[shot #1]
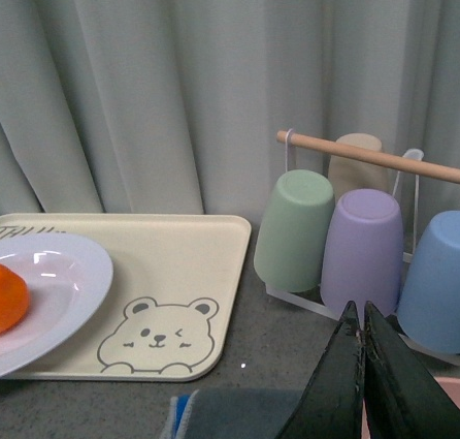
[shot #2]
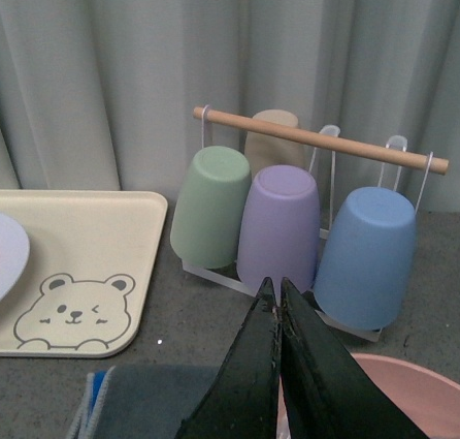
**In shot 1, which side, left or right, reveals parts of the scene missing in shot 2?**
Left.

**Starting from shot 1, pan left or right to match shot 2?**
Right.

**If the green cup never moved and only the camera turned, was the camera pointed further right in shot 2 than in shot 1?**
Yes.

